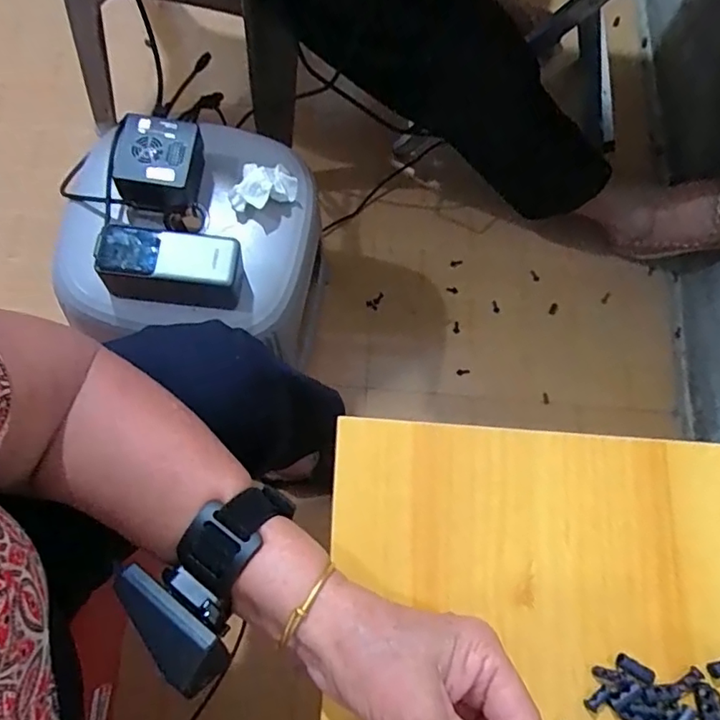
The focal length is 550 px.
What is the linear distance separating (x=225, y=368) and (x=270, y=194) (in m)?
0.205

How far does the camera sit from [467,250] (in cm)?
94.5

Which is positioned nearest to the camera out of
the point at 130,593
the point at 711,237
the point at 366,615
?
the point at 366,615

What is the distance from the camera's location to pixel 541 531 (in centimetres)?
31.8

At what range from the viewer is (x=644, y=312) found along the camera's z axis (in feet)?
3.017

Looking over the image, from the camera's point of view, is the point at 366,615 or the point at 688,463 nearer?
the point at 366,615

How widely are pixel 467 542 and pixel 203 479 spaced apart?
151 mm

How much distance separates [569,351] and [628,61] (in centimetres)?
62.0

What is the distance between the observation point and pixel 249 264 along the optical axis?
57.0 cm

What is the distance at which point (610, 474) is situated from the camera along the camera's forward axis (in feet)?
1.091

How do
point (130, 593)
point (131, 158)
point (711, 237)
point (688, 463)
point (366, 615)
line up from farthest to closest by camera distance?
point (711, 237), point (131, 158), point (688, 463), point (130, 593), point (366, 615)

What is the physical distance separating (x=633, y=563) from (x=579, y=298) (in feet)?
2.171

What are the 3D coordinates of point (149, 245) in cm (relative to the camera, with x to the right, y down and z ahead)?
(-19.2, -10.3, 49.0)

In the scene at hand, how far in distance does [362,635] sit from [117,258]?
0.394 m

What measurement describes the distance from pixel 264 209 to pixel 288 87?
300mm

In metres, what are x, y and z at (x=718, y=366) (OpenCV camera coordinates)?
(0.509, 0.012, 0.836)

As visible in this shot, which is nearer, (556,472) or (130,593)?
(130,593)

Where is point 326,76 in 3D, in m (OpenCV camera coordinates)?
(-0.043, -0.349, 0.697)

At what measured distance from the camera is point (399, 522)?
31.0 centimetres

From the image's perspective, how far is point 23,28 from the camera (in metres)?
0.869

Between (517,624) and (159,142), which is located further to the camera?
(159,142)

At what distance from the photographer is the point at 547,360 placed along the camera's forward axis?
0.860 meters

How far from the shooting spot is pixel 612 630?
0.997ft
